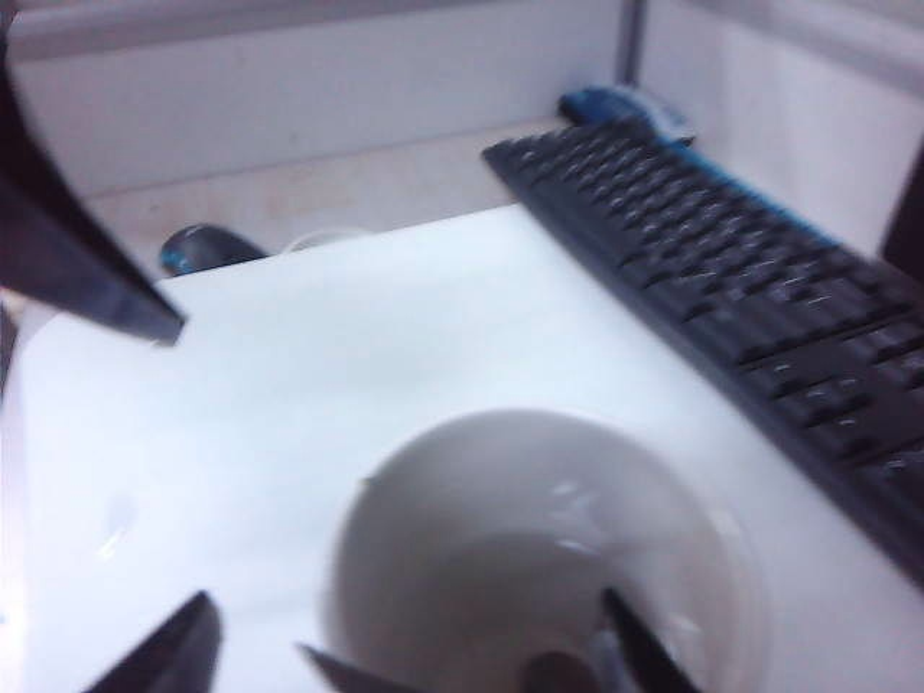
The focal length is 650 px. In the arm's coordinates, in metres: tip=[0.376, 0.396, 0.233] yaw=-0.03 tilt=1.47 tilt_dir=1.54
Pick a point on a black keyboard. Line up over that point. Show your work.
Black keyboard: at (806, 331)
Going straight down, the gripper lands: below the image
Error right in the image ≈ 0.173 m
Error up in the image ≈ 0.213 m
Image right, in the arm's axes = (cos(yaw), sin(yaw)) = (cos(-0.03), sin(-0.03)) = (1.000, -0.030)
Image up, in the arm's axes = (-sin(yaw), cos(yaw)) = (0.030, 1.000)
Move = error right × image right + error up × image up = 0.173 × (1.000, -0.030) + 0.213 × (0.030, 1.000) = (0.179, 0.208) m
Goal = tip + move = (0.376, 0.396) + (0.179, 0.208) = (0.555, 0.604) m
Length of the move = √(0.179² + 0.208²) = 0.274 m
Lined up already (within 0.02 m)? 0.274 ≥ 0.02, so no
